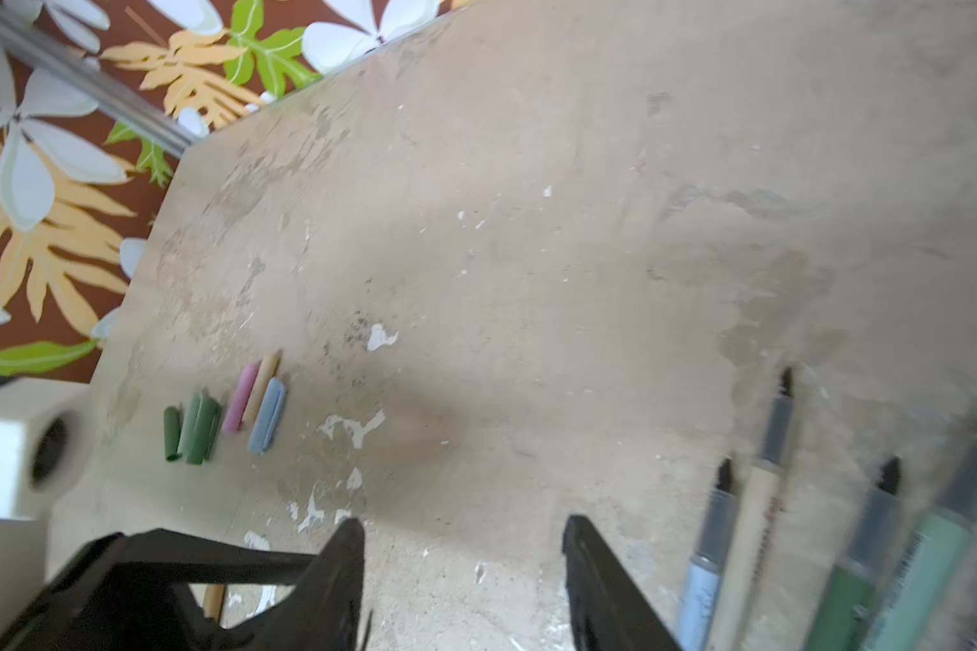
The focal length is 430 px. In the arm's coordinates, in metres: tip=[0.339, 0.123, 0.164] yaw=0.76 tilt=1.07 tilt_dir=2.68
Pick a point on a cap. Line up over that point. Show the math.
Cap: pixel (964, 495)
Where the gripper would land: (623, 543)
Error right in the image ≈ 0.121 m
Error up in the image ≈ 0.012 m
Image right, in the arm's axes = (cos(yaw), sin(yaw)) = (cos(0.76), sin(0.76)) = (0.725, 0.689)
Image up, in the arm's axes = (-sin(yaw), cos(yaw)) = (-0.689, 0.725)
Move = error right × image right + error up × image up = 0.121 × (0.725, 0.689) + 0.012 × (-0.689, 0.725) = (0.079, 0.092) m
Goal = tip + move = (0.339, 0.123) + (0.079, 0.092) = (0.418, 0.215) m
Length of the move = √(0.079² + 0.092²) = 0.121 m
Lined up before the move (within 0.02 m)? 0.121 ≥ 0.02, so no
